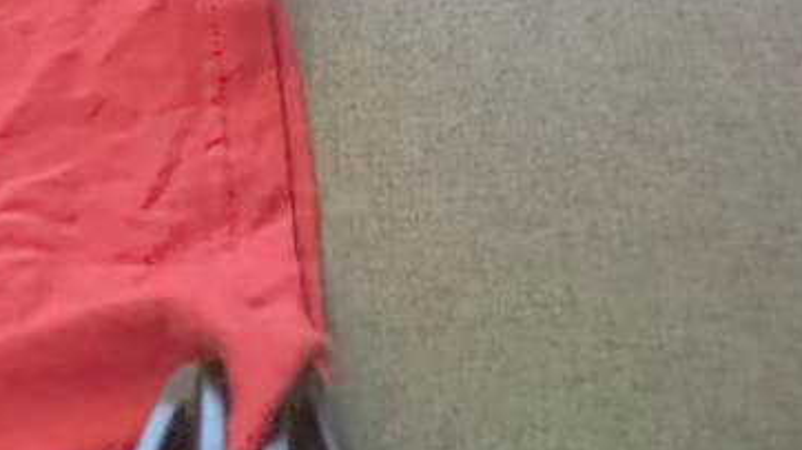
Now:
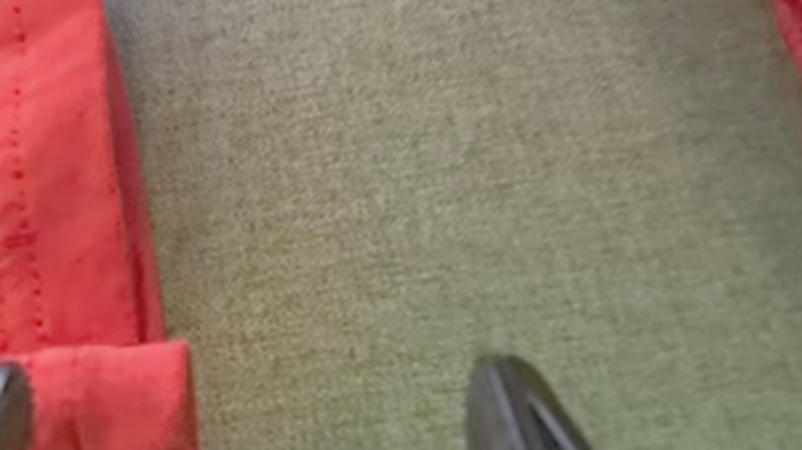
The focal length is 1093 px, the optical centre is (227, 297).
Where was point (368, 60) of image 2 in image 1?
[725, 426]
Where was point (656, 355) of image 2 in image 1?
out of view
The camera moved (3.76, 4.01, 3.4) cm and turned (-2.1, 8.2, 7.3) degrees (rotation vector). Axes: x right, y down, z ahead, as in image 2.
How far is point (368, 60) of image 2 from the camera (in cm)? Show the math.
In image 1: (725, 426)
Lens distortion: small
Without the rotation = (725, 426) rotated by (2.1, -8.2, -7.3) degrees = (555, 329)
Parallax in y = 329 - 60 = 269 px
Pixels from centre = 329 - 297 = 32 px
Depth = (focal length · move down - pixels from centre · move ahead) / parallax = (1093 · 4.01 - 32 · 3.4) / 269 = (4382.93 - 108.8) / 269 = 4274.13 / 269 = 15.9 cm
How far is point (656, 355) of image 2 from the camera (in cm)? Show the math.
In image 1: out of view, so can't triangulate
Estimated depth ≈ 13.3 cm
